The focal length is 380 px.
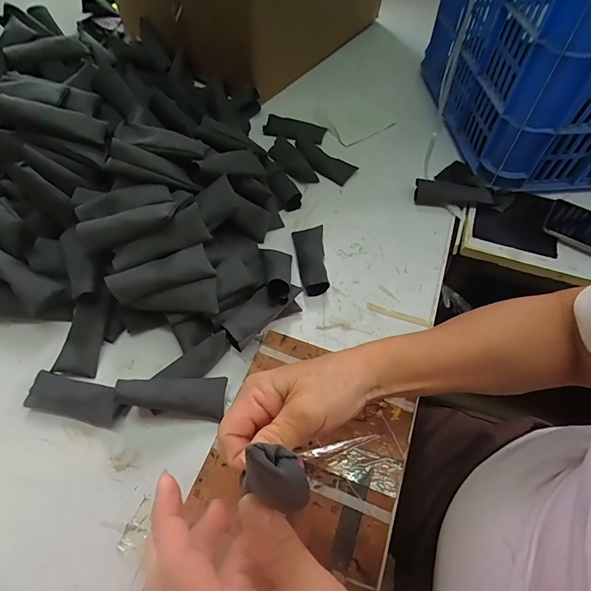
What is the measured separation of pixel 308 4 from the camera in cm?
100.1

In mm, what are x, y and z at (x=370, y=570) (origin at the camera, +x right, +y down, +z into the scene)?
(63, 230, 313)

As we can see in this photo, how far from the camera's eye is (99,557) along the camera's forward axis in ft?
1.076

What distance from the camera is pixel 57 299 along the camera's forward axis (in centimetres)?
43.8

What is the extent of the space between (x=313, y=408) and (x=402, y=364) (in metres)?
0.082

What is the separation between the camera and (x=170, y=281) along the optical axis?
1.322 feet

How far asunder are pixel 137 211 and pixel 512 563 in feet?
1.468

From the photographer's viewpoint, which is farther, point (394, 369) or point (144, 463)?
point (144, 463)

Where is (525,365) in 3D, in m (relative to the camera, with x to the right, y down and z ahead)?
(0.181, 0.055, 0.295)

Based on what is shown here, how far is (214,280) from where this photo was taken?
0.415 m

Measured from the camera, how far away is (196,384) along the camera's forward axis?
0.383 m

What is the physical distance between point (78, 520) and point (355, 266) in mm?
402

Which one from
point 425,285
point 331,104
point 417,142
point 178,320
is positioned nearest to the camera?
point 178,320

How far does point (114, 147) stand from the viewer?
40.8cm

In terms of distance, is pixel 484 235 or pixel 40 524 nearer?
pixel 40 524

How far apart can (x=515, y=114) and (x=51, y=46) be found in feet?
2.084

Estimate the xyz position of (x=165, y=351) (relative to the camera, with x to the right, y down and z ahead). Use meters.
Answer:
(-0.149, 0.065, 0.432)

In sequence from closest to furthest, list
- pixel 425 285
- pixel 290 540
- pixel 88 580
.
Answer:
pixel 290 540
pixel 88 580
pixel 425 285

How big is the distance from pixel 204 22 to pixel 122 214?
43.4 centimetres

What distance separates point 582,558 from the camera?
0.212 metres

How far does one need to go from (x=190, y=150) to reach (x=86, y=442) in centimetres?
33.5

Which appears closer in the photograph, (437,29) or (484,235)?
(484,235)

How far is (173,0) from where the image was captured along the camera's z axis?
2.062 ft
